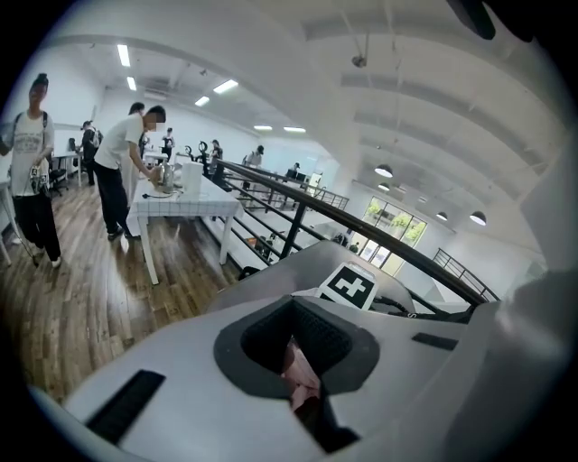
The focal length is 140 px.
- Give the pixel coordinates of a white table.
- (185, 205)
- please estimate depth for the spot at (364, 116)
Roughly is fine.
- about 3045 mm
